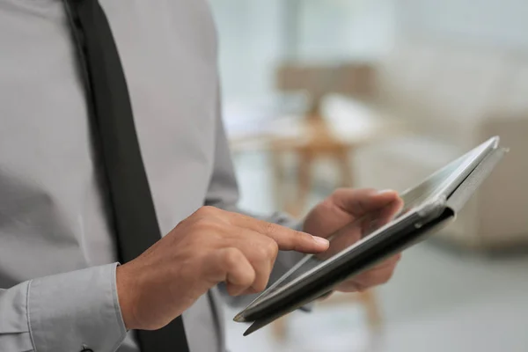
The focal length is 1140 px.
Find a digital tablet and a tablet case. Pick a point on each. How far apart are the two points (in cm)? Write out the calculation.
Digital tablet: pixel (377, 237), depth ≈ 84.6 cm
Tablet case: pixel (413, 235), depth ≈ 83.9 cm
Offset across the image ≈ 2.6 cm
Depth offset = 84.6 − 83.9 = 0.7 cm
Total distance = √(offset across the image² + depth offset²) = √(2.6² + 0.7²) = 2.7 cm
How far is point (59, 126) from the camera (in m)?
1.080
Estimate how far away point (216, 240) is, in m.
0.886
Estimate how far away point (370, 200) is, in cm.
116.8
